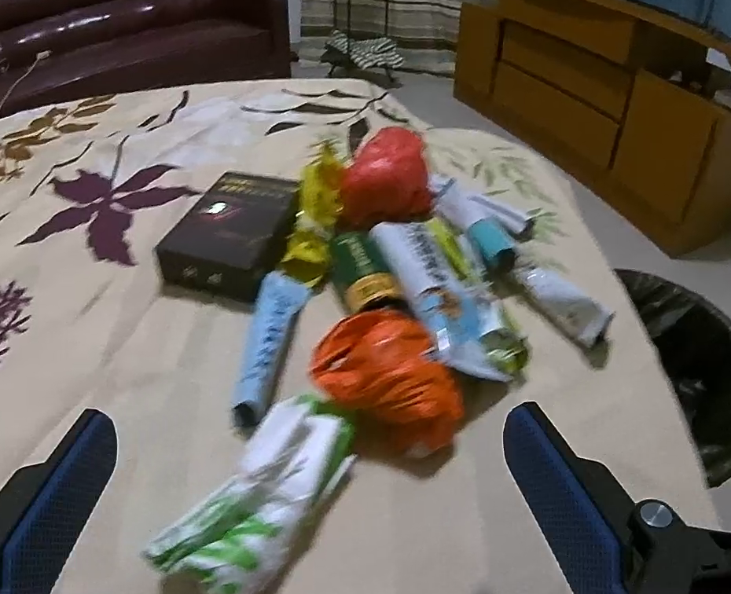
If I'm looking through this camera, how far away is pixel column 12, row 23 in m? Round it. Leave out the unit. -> 1.5
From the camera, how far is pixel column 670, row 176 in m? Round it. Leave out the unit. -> 1.2
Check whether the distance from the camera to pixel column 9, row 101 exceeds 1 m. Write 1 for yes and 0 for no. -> 1
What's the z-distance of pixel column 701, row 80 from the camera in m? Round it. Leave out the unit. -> 1.2
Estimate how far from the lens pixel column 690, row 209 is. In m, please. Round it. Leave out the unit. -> 1.2
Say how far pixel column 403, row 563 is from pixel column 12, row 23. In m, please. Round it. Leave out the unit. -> 2.5
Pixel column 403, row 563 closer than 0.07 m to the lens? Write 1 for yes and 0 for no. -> 0
